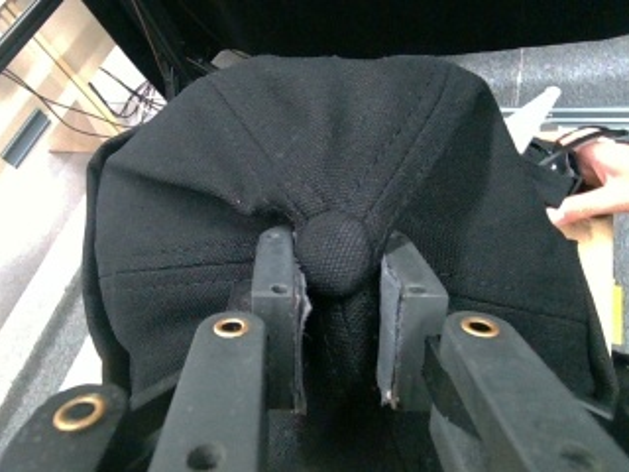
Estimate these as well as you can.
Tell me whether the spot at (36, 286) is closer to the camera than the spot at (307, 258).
nope
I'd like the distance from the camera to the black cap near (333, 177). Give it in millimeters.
Its depth is about 104 millimetres.
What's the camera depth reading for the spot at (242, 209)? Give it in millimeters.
I'd estimate 104 millimetres.
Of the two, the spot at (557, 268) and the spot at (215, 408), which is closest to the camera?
The nearer one is the spot at (215, 408).
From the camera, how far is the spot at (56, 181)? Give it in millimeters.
That's 1803 millimetres.
